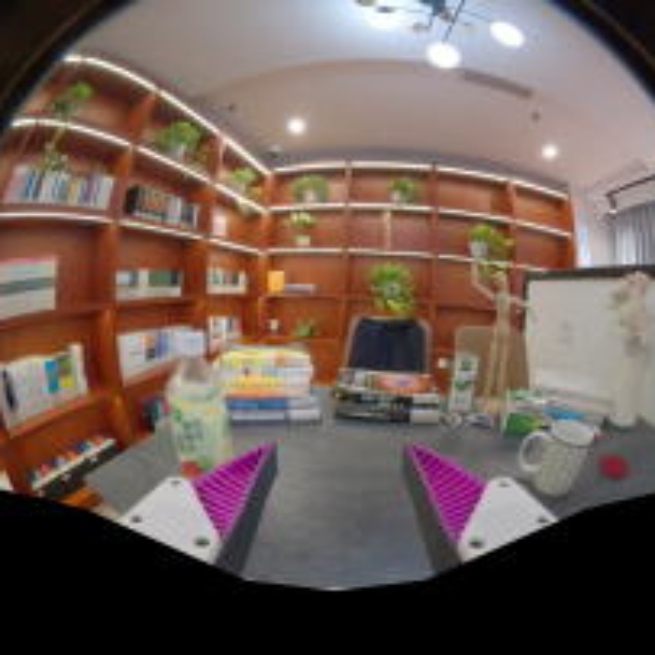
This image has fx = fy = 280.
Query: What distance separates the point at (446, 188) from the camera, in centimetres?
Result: Roughly 228.2 centimetres.
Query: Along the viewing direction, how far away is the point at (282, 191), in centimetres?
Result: Close to 268.7 centimetres.
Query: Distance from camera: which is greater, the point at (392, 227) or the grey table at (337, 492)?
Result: The point at (392, 227) is further away.
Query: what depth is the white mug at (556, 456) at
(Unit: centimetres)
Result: Roughly 24.1 centimetres from the viewpoint.
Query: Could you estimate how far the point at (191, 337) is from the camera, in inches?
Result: About 10.0 inches.
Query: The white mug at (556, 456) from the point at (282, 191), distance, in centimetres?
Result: Somewhere around 301.7 centimetres.
